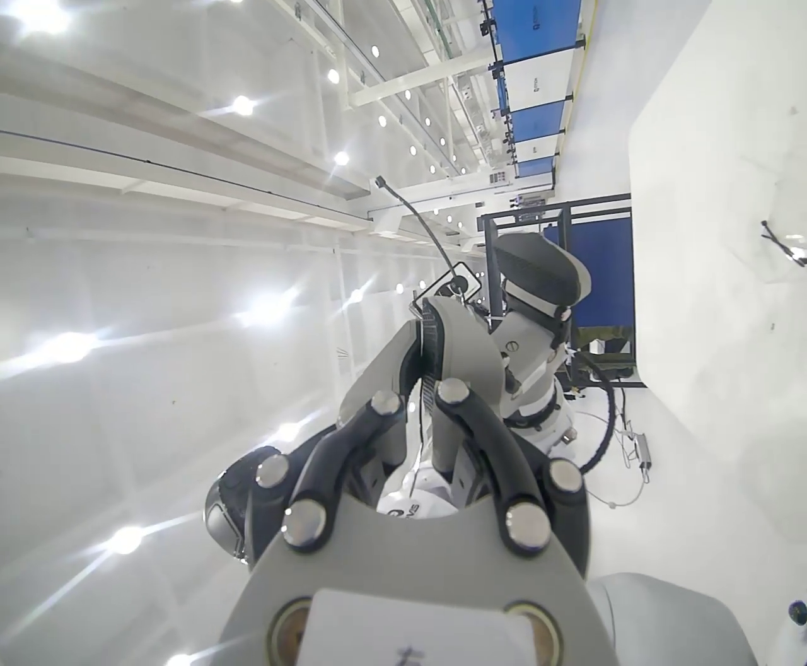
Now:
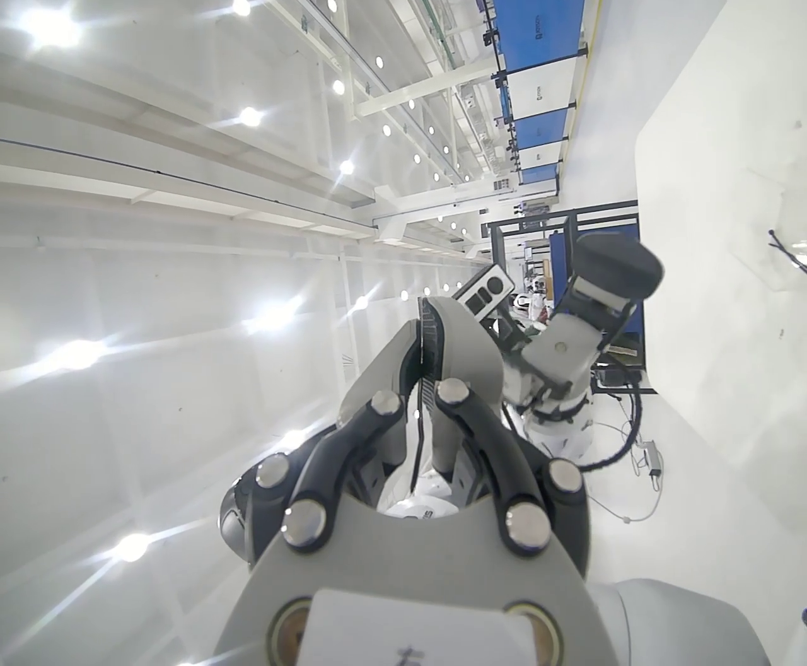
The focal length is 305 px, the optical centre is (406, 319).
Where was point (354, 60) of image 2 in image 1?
[348, 49]
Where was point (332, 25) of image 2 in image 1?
[327, 13]
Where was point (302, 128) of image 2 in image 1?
[296, 118]
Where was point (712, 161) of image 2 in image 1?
[705, 151]
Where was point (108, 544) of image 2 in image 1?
[103, 537]
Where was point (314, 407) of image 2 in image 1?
[309, 400]
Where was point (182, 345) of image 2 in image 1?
[175, 338]
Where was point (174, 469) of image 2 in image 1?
[167, 462]
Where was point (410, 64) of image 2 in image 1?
[406, 54]
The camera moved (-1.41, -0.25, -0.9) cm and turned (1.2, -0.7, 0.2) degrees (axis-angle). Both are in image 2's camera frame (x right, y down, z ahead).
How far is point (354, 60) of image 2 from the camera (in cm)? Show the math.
Match in image 1: (348, 49)
Lens distortion: too large to triangulate
Estimated depth ≈ 393.3 cm
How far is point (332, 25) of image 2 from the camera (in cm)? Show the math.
Match in image 1: (327, 13)
Lens distortion: too large to triangulate
Estimated depth ≈ 344.7 cm
